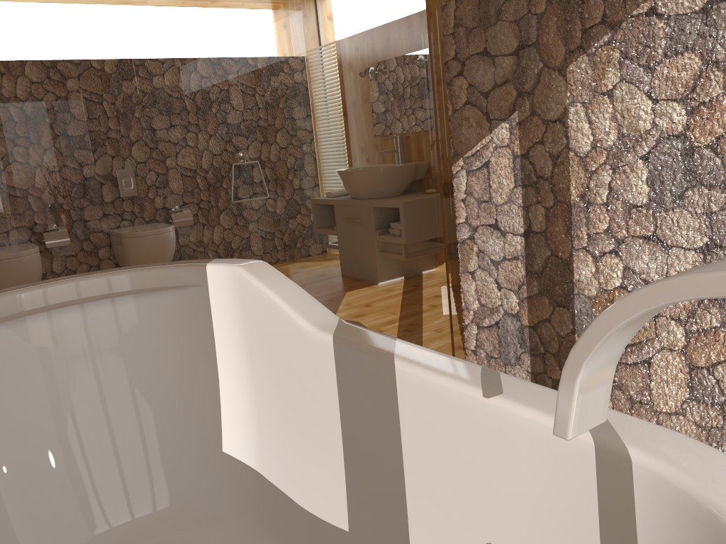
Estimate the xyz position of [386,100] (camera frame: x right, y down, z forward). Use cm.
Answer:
(17, -125, 458)

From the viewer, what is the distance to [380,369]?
3.61 feet

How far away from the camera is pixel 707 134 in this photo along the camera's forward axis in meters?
1.57

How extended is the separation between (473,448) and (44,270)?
4.22 meters

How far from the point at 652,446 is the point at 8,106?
4552mm

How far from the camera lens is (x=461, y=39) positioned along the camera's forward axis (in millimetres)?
2178

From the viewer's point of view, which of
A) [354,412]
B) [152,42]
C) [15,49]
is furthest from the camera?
[152,42]

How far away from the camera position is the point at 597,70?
1777 millimetres

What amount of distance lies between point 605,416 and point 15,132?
4689mm

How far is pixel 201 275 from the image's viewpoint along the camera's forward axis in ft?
5.34

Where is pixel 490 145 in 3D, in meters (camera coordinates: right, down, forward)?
(0.44, -0.44, 2.17)

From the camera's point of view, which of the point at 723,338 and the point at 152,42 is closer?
the point at 723,338

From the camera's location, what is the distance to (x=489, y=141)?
217 cm

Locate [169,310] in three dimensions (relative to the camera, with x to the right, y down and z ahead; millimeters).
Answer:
(-513, 102, 1663)

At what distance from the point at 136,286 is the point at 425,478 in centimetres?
98

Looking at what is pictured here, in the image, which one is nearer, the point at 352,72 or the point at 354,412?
the point at 354,412

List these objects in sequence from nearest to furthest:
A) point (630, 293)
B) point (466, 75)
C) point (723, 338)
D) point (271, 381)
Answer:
point (630, 293) < point (271, 381) < point (723, 338) < point (466, 75)

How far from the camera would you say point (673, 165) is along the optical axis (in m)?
1.65

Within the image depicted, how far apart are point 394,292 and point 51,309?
264cm

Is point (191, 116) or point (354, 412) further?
point (191, 116)

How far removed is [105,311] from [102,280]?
80mm

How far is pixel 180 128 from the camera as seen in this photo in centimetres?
481

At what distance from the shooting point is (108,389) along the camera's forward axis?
164cm
